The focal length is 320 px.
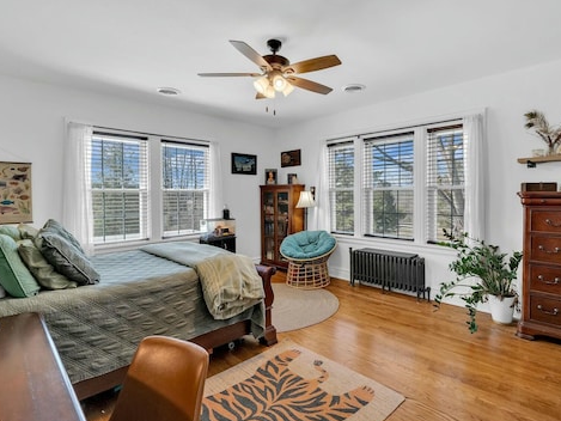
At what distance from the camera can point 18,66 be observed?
10.9ft

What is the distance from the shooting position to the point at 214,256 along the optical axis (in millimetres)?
2838

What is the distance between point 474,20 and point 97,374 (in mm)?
3480

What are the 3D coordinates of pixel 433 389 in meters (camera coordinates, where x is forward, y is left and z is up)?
(2.12, -1.06, -1.23)

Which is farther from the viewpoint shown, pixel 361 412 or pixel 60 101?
pixel 60 101

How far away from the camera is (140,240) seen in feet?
15.1

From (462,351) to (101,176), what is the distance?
447 centimetres

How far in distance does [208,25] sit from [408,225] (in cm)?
328

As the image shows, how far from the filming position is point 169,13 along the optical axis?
2.25 m

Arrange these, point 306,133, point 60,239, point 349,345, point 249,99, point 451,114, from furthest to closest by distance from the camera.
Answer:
point 306,133
point 249,99
point 451,114
point 349,345
point 60,239

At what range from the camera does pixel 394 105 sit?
4.07m

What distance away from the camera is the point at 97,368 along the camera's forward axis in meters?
2.15

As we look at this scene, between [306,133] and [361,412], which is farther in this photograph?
[306,133]

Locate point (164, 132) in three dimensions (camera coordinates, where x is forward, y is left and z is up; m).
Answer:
(4.68, 1.60, 1.12)

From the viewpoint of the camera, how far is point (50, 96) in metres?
3.88

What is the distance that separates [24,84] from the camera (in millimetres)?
3741

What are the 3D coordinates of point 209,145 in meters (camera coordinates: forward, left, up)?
(5.10, 1.07, 1.04)

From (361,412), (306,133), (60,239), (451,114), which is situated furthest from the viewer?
(306,133)

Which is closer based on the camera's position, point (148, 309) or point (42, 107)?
point (148, 309)

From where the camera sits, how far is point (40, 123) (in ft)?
12.6

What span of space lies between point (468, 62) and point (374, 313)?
2777 millimetres

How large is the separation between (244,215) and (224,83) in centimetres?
256

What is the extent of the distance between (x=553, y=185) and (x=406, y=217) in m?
1.74
